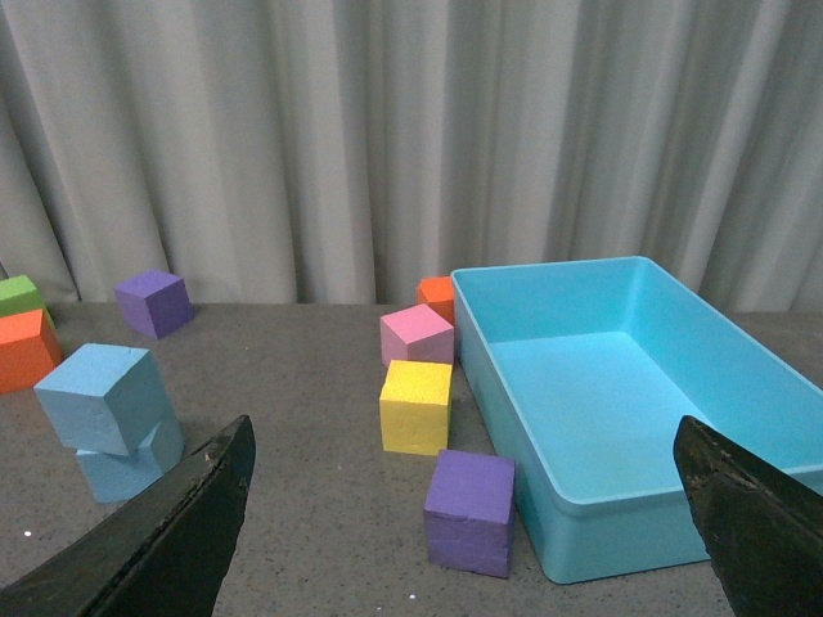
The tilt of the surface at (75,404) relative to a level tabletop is 89°.
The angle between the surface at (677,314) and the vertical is 2°.
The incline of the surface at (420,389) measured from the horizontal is 1°.
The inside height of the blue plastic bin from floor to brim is 3.9 inches.
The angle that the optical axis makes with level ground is 30°.
